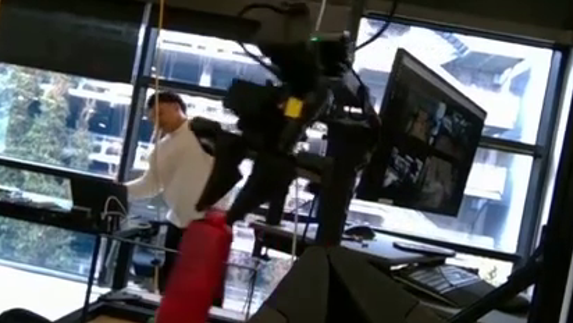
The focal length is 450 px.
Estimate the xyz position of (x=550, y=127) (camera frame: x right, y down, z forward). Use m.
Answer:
(1.941, -0.248, 3.341)

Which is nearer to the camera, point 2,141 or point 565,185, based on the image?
point 565,185

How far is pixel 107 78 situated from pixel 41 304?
1605 millimetres

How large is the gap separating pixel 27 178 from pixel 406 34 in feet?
9.780

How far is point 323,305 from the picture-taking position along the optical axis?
7.3 centimetres

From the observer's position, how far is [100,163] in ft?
10.776

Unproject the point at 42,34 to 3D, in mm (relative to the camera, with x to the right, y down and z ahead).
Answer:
(-1779, -924, 3286)

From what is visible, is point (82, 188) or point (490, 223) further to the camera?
point (490, 223)

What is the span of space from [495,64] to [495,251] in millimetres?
1390

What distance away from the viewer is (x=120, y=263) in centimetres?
224.3

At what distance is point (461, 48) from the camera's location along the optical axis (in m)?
3.350

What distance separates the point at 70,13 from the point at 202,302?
3425 mm

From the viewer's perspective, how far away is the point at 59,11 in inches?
129.40

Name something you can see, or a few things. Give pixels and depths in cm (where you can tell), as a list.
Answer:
- person (184, 169)
- red vase (196, 276): 44.4 cm

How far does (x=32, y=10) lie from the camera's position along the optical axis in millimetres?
3289

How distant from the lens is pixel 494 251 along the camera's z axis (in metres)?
3.391

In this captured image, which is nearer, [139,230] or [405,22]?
[139,230]

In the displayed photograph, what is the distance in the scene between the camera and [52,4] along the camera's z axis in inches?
129.46
